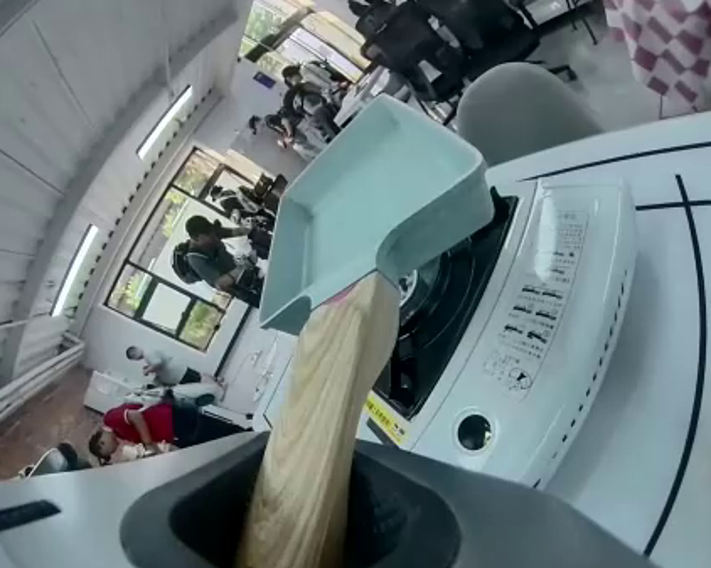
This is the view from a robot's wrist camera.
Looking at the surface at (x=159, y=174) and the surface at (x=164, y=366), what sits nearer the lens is the surface at (x=164, y=366).
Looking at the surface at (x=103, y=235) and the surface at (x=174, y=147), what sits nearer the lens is the surface at (x=103, y=235).
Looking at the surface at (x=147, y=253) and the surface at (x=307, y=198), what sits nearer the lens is the surface at (x=307, y=198).
